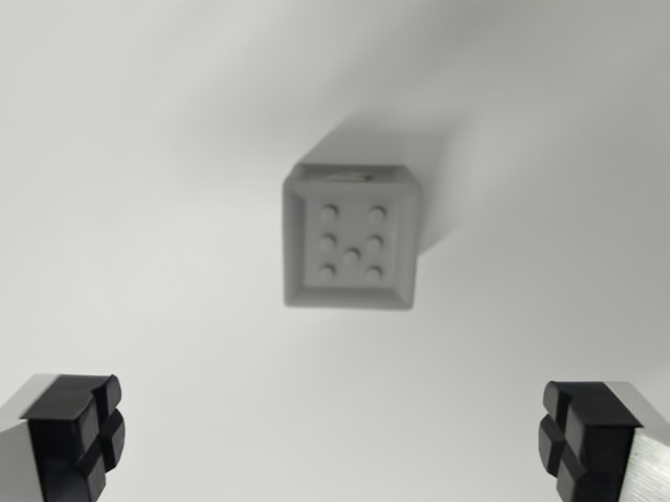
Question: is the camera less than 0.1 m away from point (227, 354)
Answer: nope

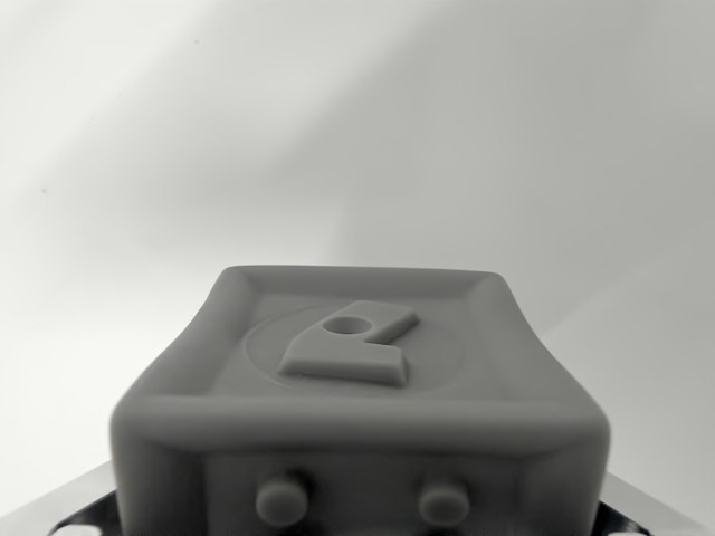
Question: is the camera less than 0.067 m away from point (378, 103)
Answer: nope

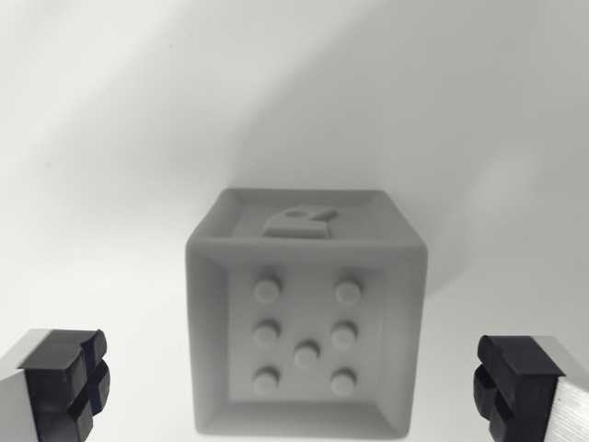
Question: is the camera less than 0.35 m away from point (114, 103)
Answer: yep

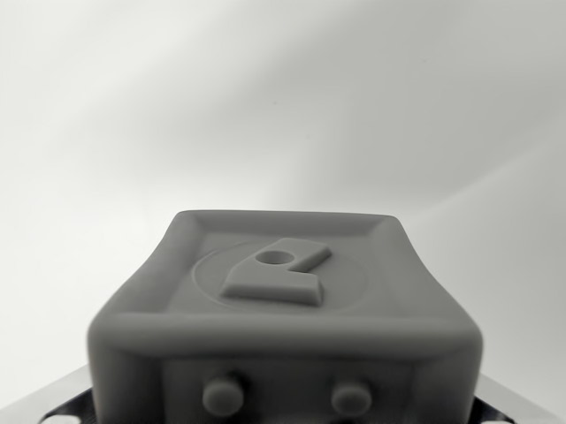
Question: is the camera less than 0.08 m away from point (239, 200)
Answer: nope

